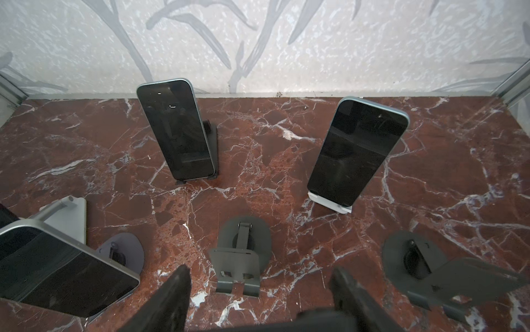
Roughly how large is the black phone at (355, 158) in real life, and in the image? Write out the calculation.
Physical size ≈ 14.5 cm
Edge pixels: (338, 204), (377, 103)
Apparent size = √((377 − 338)² + (204 − 103)²) = 108 px
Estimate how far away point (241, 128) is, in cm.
39.0
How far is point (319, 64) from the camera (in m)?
0.40
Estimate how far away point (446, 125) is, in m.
0.36
